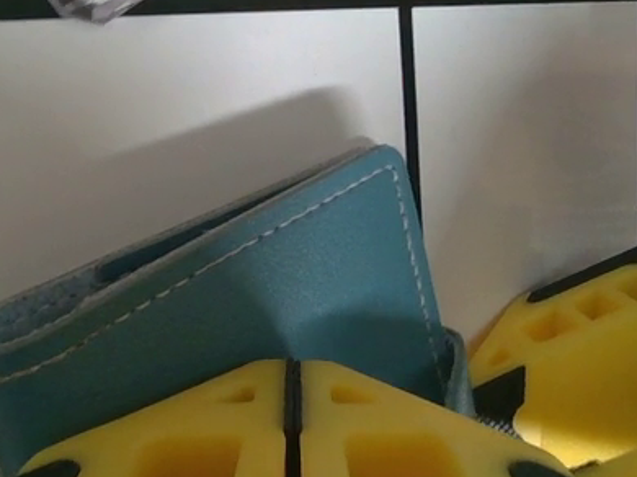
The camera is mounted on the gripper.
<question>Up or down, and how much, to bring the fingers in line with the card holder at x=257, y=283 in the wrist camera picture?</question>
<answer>1.7 cm up</answer>
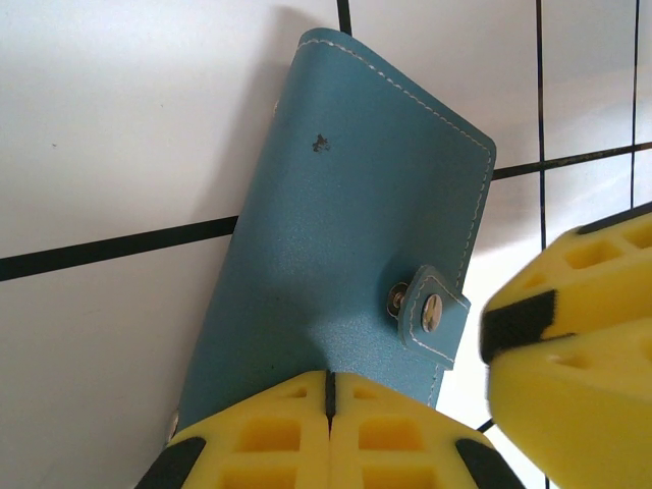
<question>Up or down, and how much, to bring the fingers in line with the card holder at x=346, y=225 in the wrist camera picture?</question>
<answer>3.6 cm up</answer>
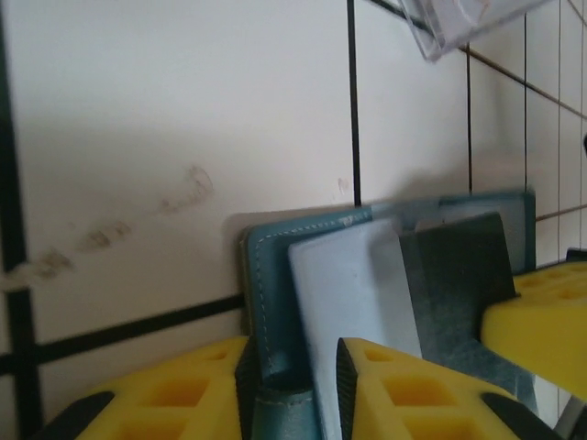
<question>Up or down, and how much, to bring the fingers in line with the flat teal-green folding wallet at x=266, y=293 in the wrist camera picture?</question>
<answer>1.1 cm up</answer>
